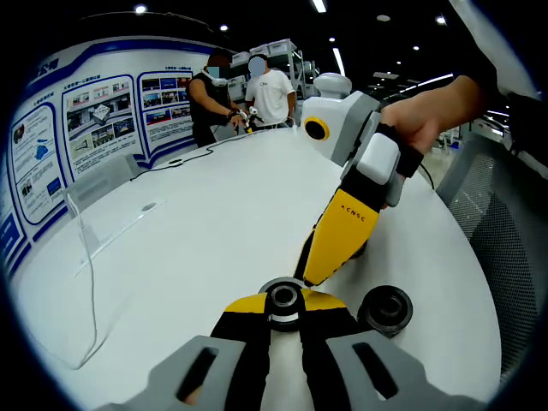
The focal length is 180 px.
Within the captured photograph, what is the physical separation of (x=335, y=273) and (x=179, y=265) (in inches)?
6.73

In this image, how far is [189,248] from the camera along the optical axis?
0.208 metres

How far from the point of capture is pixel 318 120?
150mm

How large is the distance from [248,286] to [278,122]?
1847 mm

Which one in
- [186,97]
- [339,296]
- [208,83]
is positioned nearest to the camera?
[339,296]

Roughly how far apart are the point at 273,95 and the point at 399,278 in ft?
6.328

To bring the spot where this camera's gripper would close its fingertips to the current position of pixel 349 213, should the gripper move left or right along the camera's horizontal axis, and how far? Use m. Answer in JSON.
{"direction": "right", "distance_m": 0.034}

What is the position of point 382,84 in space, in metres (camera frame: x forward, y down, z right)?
(4.397, -4.364, 3.543)

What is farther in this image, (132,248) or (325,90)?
(132,248)

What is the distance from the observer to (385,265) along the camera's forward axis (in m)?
0.152

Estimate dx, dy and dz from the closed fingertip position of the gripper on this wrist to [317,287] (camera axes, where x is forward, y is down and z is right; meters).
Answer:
(0.031, 0.009, 0.029)

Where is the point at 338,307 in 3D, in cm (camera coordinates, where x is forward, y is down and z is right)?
(8.4, 5.3, 3.2)

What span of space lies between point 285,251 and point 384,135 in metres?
0.146

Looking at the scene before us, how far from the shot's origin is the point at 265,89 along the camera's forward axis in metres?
1.568

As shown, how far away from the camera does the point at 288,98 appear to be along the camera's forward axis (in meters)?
1.670

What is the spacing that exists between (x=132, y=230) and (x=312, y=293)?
13.38 inches

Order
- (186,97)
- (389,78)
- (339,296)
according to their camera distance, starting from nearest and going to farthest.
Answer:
(339,296), (186,97), (389,78)

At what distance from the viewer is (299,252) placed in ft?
0.615

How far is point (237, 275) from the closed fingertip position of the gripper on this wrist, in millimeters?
69

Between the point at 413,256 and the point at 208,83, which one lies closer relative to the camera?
the point at 413,256

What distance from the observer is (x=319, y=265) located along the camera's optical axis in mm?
96

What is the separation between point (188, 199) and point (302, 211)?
239 millimetres

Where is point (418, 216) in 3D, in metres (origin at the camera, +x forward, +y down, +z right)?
(0.210, 0.009, 0.203)

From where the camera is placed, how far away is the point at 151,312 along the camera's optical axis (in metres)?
0.123

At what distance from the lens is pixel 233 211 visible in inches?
10.91

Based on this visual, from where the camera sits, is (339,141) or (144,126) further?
(144,126)

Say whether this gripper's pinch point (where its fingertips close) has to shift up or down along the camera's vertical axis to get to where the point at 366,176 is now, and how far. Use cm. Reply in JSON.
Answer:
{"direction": "up", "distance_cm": 7.8}
